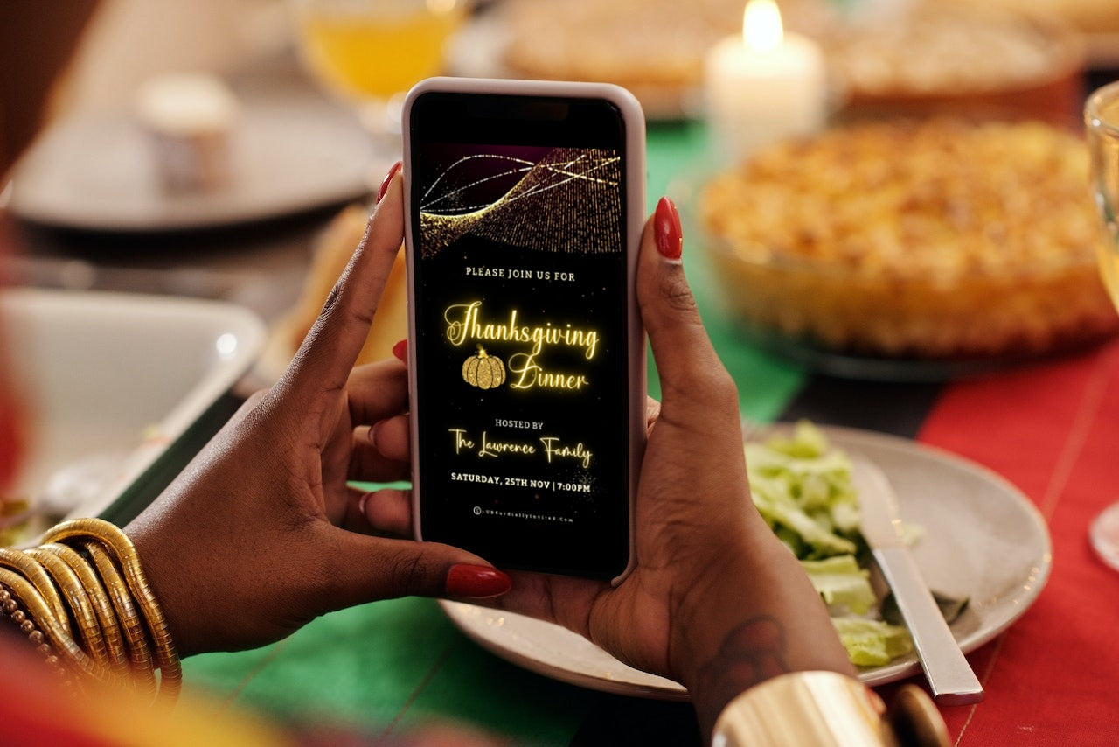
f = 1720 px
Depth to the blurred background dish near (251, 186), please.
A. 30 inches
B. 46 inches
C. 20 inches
B. 46 inches
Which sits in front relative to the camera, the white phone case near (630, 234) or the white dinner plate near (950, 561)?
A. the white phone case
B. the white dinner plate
A. the white phone case
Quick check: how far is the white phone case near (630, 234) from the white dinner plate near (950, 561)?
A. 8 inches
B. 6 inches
A. 8 inches
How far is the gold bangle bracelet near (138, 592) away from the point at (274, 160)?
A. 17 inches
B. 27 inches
B. 27 inches
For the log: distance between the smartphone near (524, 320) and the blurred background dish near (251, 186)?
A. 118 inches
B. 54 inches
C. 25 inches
C. 25 inches
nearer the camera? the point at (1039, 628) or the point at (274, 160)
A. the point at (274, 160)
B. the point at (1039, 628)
B. the point at (1039, 628)
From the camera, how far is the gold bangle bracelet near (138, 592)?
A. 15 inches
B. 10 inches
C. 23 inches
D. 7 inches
C. 23 inches
